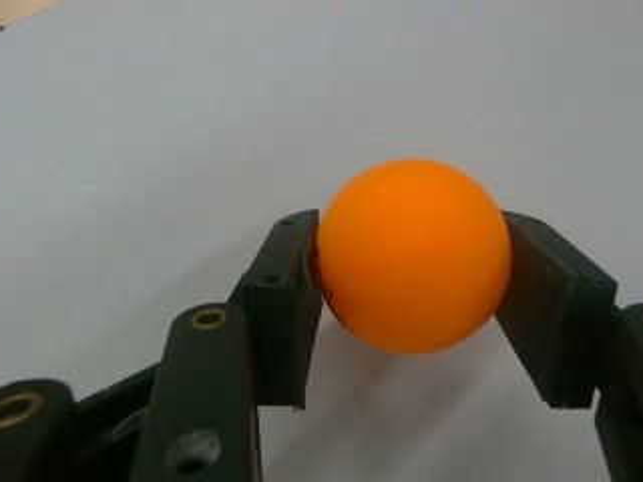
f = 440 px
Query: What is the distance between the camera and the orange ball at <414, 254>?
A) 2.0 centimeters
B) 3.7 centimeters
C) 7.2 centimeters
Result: C)
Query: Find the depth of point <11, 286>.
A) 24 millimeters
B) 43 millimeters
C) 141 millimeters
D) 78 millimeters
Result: C)
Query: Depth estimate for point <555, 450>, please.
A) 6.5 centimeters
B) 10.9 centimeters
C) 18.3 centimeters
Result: B)
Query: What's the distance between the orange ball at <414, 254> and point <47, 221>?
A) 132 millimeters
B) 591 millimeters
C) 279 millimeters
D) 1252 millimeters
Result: A)
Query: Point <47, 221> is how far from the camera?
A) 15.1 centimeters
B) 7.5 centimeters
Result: A)
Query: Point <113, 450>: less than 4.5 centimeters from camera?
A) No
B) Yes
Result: A)
